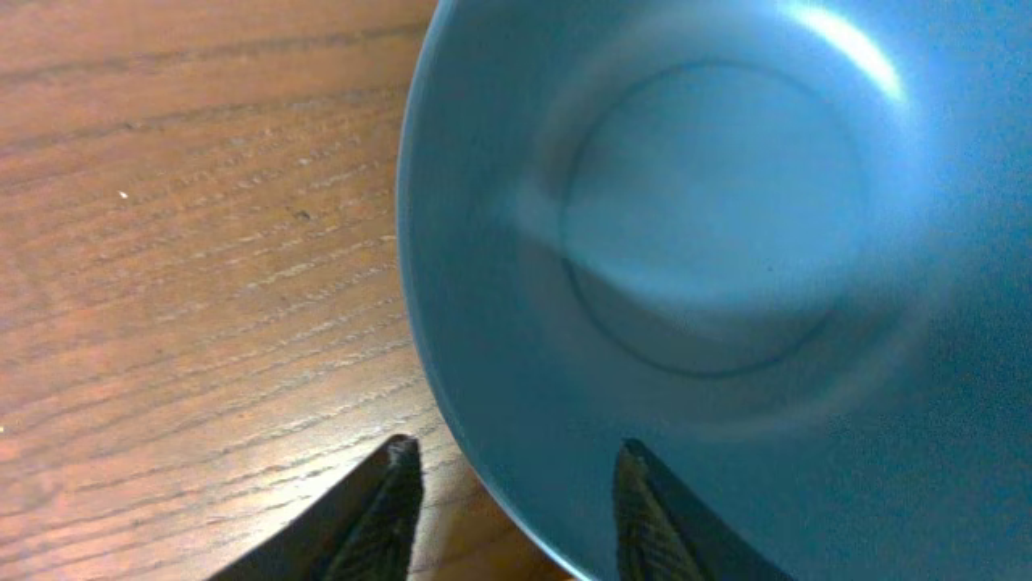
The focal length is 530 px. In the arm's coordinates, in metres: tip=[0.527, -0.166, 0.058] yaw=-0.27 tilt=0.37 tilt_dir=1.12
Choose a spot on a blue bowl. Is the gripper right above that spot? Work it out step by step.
Blue bowl: pixel (715, 183)
Where the gripper would land: (506, 457)
Offset right in the picture ~ 0.066 m
Offset up in the picture ~ 0.063 m
Picture right, in the arm's axes = (cos(yaw), sin(yaw)) = (cos(-0.27), sin(-0.27)) = (0.964, -0.267)
Picture up, in the arm's axes = (-sin(yaw), cos(yaw)) = (0.267, 0.964)
Move = offset right * picture right + offset up * picture up = 0.066 * (0.964, -0.267) + 0.063 * (0.267, 0.964) = (0.080, 0.043) m
New position = tip + move = (0.527, -0.166) + (0.080, 0.043) = (0.607, -0.123) m
Length of the move = sqrt(0.080**2 + 0.043**2) = 0.091 m
Lined up (within 0.02 m)? 0.091 >= 0.02, so no
